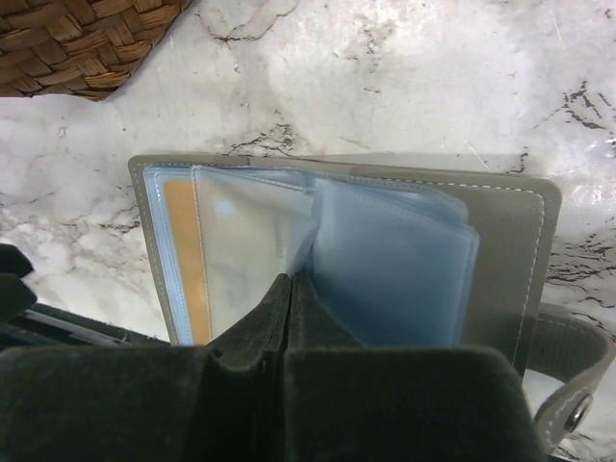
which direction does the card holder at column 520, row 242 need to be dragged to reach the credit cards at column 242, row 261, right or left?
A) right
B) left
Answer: B)
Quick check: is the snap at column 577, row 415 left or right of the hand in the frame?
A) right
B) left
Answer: A)
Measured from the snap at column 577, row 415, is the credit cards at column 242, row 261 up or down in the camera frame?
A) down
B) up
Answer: B)
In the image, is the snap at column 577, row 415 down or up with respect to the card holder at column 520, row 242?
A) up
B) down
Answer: B)
